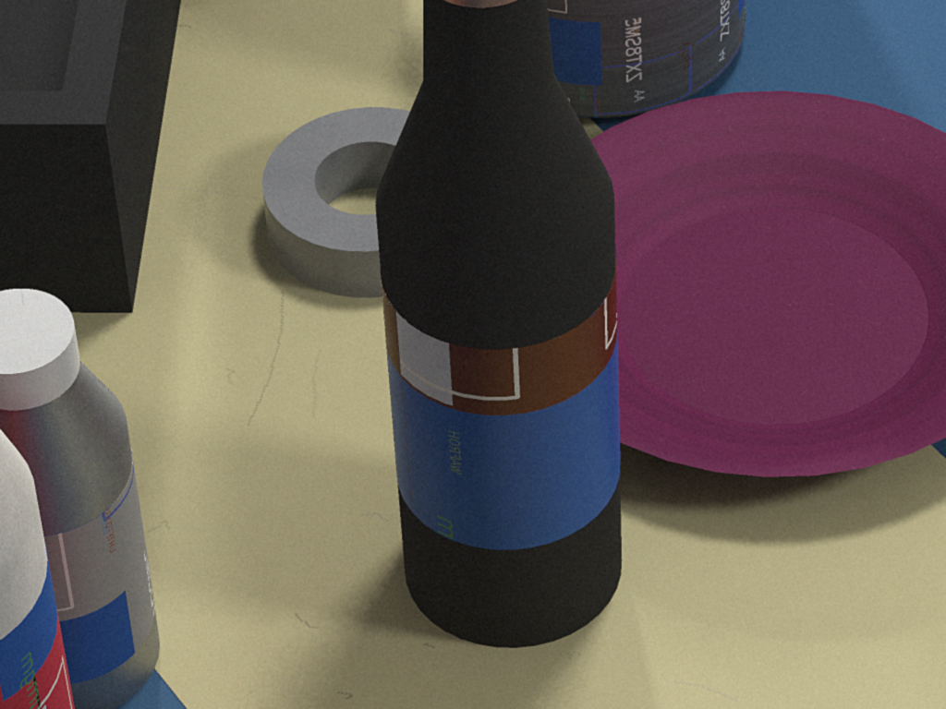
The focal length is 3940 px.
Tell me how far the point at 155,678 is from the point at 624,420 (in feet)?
0.492

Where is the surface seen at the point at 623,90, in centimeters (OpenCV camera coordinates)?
(4.6, -8.0, 119.6)

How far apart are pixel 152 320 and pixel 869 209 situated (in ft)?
0.705

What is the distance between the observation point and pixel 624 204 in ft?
3.833

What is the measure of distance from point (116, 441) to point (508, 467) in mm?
101

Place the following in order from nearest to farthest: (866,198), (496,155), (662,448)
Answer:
(496,155) < (662,448) < (866,198)

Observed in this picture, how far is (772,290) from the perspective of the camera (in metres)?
1.150

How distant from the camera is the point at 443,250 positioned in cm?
96.5

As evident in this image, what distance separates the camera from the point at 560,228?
0.965 m

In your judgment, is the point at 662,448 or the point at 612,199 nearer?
the point at 612,199

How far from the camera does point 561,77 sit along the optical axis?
3.920ft

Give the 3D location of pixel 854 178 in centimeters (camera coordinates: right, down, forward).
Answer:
(11.4, -5.2, 117.4)

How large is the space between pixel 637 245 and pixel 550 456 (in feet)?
0.538

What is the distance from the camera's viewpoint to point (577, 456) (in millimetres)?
1019

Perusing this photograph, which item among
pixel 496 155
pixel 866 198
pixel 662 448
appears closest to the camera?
pixel 496 155

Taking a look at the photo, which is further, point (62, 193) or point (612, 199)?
point (62, 193)

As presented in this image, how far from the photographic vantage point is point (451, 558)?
3.427ft

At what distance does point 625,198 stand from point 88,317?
0.535 feet

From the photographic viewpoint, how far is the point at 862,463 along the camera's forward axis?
1079 millimetres

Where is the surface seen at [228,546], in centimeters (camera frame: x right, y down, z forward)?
(-6.8, 5.4, 109.4)

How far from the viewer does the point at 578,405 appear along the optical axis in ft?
3.302

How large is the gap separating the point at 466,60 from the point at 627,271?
232 mm

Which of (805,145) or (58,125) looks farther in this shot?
(805,145)
